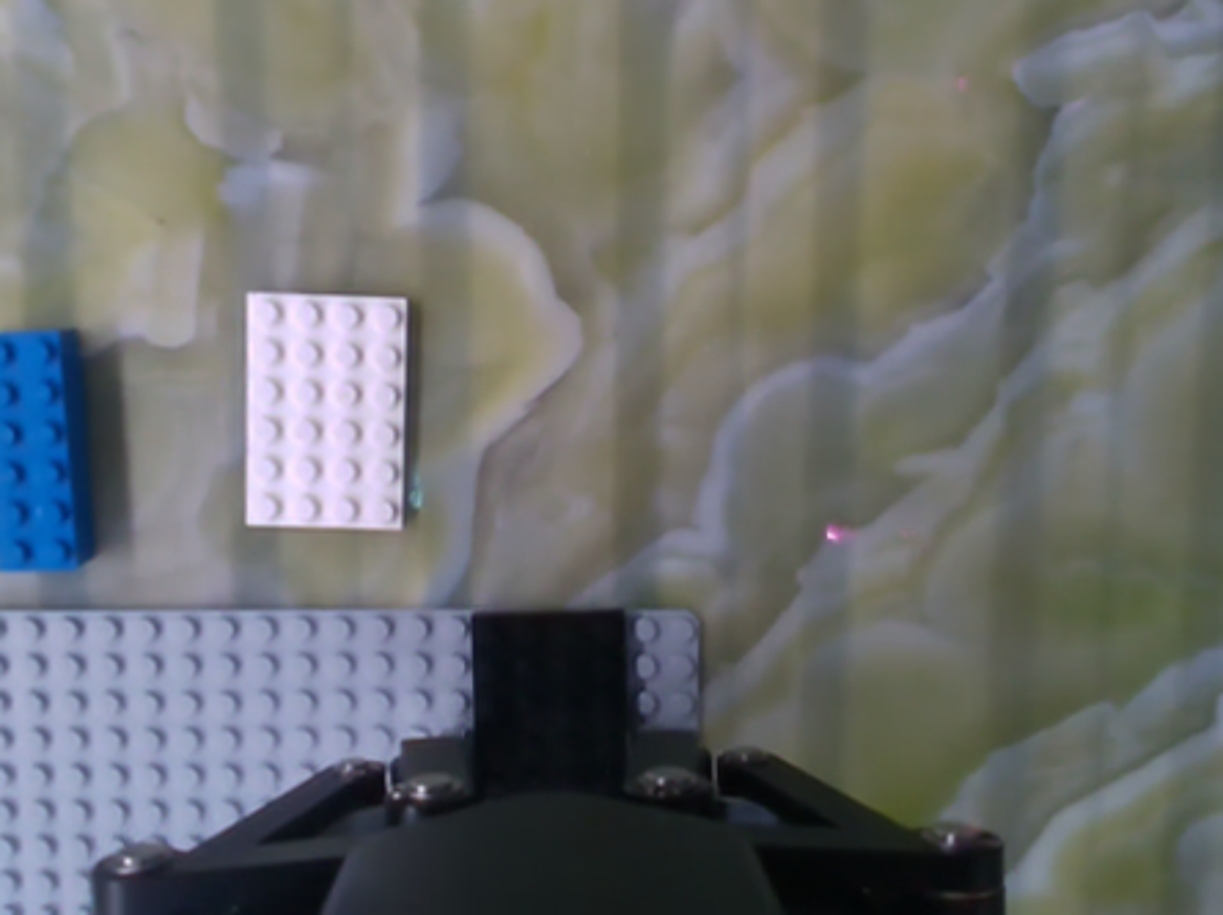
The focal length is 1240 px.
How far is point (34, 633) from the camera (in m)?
0.257
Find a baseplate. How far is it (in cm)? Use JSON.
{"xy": [97, 748], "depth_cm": 26.2}
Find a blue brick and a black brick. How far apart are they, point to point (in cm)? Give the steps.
Blue brick: pixel (34, 449), depth: about 24.5 cm
Black brick: pixel (551, 669), depth: about 25.0 cm
Gap across the image: about 11.1 cm
Depth gap = 25.0 - 24.5 = 0.5 cm
Total distance = sqrt(gap across the image^2 + depth gap^2) = sqrt(11.1^2 + 0.5^2) = 11.1 cm
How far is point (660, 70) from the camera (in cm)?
24.7
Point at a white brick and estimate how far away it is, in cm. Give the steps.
Location: (325, 408)
Edges: (328, 295), (328, 528)
Apparent span = 528 - 295 = 233 px
True span: about 4.8 cm
Depth = focal length * true span / apparent span = 1240 * 4.8 / 233 = 25.5 cm
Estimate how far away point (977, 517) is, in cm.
26.0
